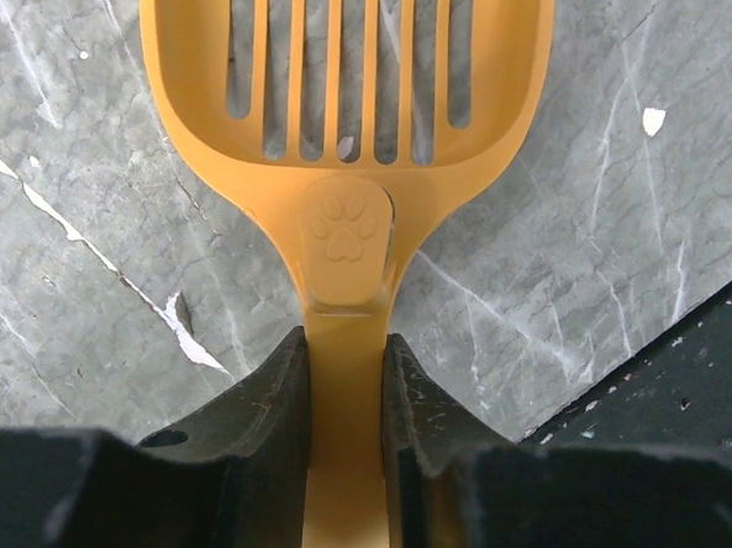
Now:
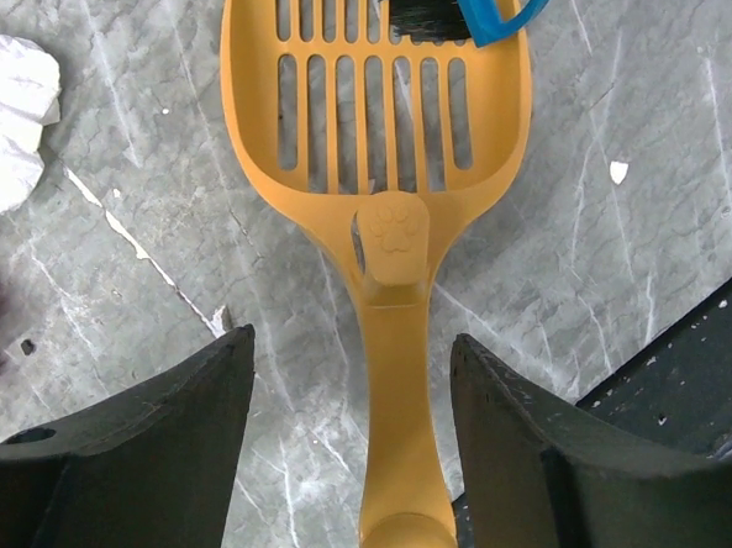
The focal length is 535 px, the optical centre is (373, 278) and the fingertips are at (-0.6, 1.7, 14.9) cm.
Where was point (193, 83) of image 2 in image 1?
[115, 17]
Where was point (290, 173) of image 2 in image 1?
[241, 135]
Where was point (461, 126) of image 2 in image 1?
[460, 67]
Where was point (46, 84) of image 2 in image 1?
out of view
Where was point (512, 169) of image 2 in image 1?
[519, 134]
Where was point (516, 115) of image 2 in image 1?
[529, 58]
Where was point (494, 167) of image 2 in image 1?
[494, 133]
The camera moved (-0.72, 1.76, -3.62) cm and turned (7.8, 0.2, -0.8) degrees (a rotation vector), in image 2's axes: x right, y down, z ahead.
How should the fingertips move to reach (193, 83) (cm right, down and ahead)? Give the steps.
Match in image 1: (115, 17)
Lens distortion: small
Without the rotation = (115, 17) rotated by (-7.8, -0.2, 0.8) degrees = (130, 98)
Disparity in x = 130 - 193 = -63 px
Pixels from centre = 130 - 373 = -243 px
Depth = (focal length * move right - pixels from centre * move ahead) / disparity = (535 * (-0.72) - (-243) * (-3.62)) / (-63) = (-385.2 - 879.66) / (-63) = -1264.86 / (-63) = 20.1 cm
Right of the camera = (x - centre x) * depth / focal length = (193 - 373) * 20.1 / 535 = -6.8 cm
Down from the camera = (y - centre y) * depth / focal length = (83 - 278) * 20.1 / 535 = -7.3 cm
Offset = (right, down, depth) - fingertips = (-6.8, -7.3, 20.1) - (-0.6, 1.7, 14.9) = (-6.2, -9.0, 5.2) cm
Is that point where the fingertips would close? no
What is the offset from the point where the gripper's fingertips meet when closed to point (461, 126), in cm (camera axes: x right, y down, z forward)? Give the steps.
Match in image 1: (460, 67)
Lens distortion: small
Without the rotation = (460, 67) rotated by (-7.8, -0.2, 0.8) degrees = (457, 149)
Disparity in y = 149 - 126 = 23 px
Pixels from centre = 149 - 278 = -129 px
Depth = (focal length * move down - pixels from centre * move ahead) / disparity = (535 * 1.76 - (-129) * (-3.62)) / 23 = (941.6 - 466.98) / 23 = 474.62 / 23 = 20.6 cm
Right of the camera = (x - centre x) * depth / focal length = (461 - 373) * 20.6 / 535 = 3.4 cm
Down from the camera = (y - centre y) * depth / focal length = (126 - 278) * 20.6 / 535 = -5.9 cm
Offset = (right, down, depth) - fingertips = (3.4, -5.9, 20.6) - (-0.6, 1.7, 14.9) = (4.0, -7.6, 5.7) cm
Is that point where the fingertips would close? no
